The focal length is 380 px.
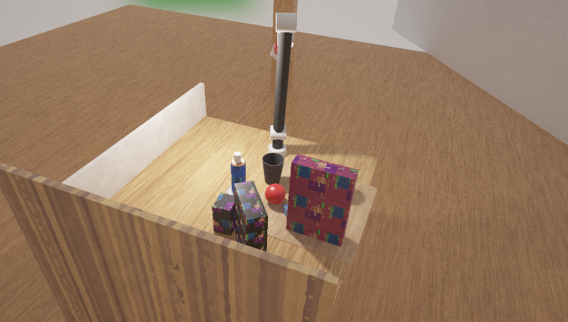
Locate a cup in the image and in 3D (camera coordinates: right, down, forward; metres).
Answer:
(272,170), at (-0.042, 0.038, 1.446)

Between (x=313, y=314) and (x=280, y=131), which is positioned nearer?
(x=313, y=314)

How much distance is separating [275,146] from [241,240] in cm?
58.0

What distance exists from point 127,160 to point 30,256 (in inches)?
46.81

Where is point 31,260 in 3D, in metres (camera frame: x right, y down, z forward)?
(-1.398, 0.553, 2.077)

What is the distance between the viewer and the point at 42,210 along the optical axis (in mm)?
980

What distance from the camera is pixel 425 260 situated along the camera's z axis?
223.8cm

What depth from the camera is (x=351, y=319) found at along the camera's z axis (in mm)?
1905

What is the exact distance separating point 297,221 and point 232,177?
0.287m

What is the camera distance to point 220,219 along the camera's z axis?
1.243 metres

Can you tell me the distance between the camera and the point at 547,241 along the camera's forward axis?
2420mm

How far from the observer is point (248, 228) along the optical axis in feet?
3.413

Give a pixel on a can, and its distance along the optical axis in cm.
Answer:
(238, 172), 133.3 cm

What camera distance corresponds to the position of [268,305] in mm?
840

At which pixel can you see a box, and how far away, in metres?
(250, 216), 1.030 metres

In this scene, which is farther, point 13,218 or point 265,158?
point 13,218

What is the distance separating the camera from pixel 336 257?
1223mm

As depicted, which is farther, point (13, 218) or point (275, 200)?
point (13, 218)

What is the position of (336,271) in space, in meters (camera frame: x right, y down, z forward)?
(0.164, 0.344, 1.180)

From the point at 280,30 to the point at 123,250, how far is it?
0.815 meters
